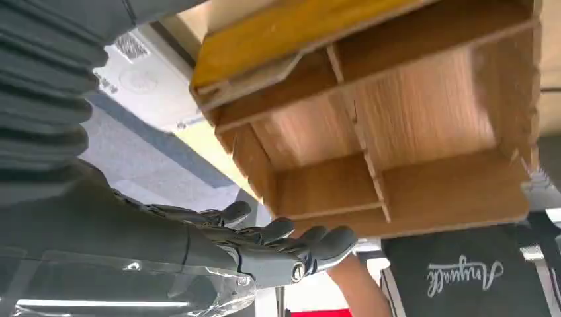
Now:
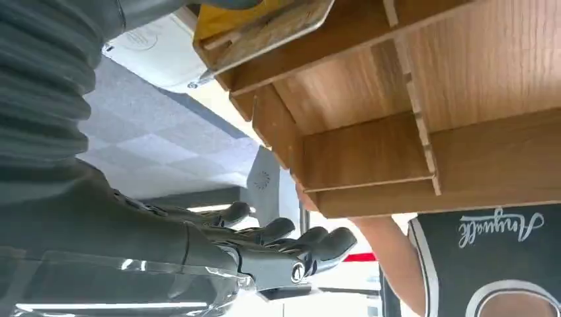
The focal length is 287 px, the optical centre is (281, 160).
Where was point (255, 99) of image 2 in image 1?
[236, 137]
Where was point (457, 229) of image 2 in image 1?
[426, 278]
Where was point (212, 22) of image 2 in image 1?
[205, 73]
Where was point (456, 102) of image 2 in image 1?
[399, 144]
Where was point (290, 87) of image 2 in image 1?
[266, 129]
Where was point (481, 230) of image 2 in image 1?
[448, 279]
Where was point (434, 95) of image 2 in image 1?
[381, 139]
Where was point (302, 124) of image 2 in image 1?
[275, 161]
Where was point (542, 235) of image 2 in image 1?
[502, 283]
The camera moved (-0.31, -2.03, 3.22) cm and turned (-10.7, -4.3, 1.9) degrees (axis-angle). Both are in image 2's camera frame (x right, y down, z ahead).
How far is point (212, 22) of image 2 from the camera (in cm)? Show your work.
Match in image 1: (205, 73)
Lens distortion: small
Without the rotation = (205, 73) rotated by (10.7, 4.3, -1.9) degrees = (219, 15)
Disparity in x = 219 − 212 = 7 px, too small to triangulate
Depth by eye ≈ 15.3 cm
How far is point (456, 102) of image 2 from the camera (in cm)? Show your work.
Match in image 1: (399, 144)
Lens distortion: small
Without the rotation = (399, 144) rotated by (10.7, 4.3, -1.9) degrees = (428, 83)
Disparity in x = 428 − 456 = -28 px
Pixels from centre = 428 − 281 = 147 px
Depth = (focal length × move right − pixels from centre × move ahead) ÷ disparity = (287 × (-0.31) − 147 × 3.22) ÷ (-28) = (-88.97 − 473.34) ÷ (-28) = -562.31 ÷ (-28) = 20.1 cm
